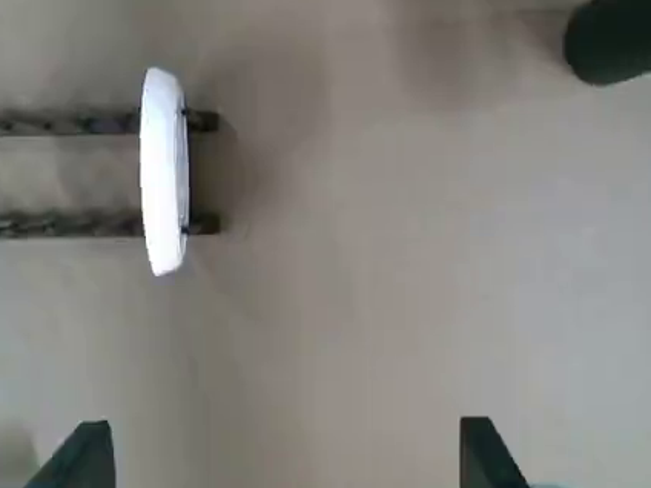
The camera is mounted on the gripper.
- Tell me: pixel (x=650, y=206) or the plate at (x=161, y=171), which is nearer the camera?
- the plate at (x=161, y=171)
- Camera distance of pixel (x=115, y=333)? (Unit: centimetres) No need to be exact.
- 63 centimetres
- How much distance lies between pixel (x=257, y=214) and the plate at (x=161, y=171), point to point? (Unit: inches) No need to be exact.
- 8 inches
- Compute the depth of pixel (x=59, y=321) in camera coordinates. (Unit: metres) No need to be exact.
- 0.63 metres
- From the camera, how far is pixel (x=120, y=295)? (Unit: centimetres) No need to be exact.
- 63 centimetres
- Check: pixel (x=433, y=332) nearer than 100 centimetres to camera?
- yes
